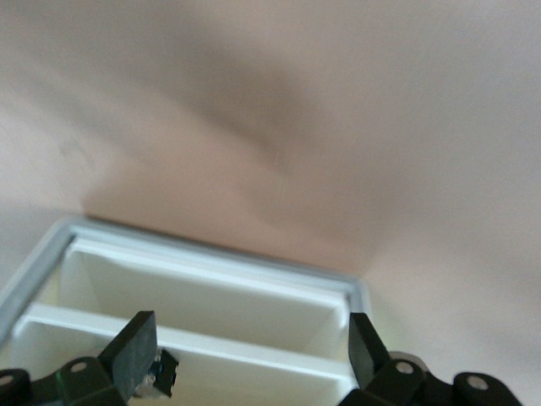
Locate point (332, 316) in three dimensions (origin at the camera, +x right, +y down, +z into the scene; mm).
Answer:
(59, 109, 324)

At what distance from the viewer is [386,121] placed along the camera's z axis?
7.66 inches

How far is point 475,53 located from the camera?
0.16m

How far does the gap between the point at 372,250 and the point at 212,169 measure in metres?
0.15

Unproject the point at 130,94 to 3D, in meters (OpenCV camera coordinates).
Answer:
(-0.089, -0.070, 0.203)

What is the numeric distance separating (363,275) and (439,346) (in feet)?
0.58

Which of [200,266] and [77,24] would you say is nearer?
[77,24]

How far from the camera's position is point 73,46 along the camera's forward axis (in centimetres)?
18.5

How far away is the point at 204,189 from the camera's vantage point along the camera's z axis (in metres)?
0.26

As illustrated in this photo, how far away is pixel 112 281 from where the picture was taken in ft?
1.06

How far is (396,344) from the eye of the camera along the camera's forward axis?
40.8 cm

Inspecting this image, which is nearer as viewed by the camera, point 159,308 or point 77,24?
point 77,24

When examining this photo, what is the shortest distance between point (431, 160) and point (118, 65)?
0.658 ft

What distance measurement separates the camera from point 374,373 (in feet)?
0.37

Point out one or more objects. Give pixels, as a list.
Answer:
- drawer fronts (204, 296)

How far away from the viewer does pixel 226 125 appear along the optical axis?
211 millimetres

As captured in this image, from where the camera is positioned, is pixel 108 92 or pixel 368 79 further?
pixel 108 92

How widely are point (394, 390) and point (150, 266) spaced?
0.25 m
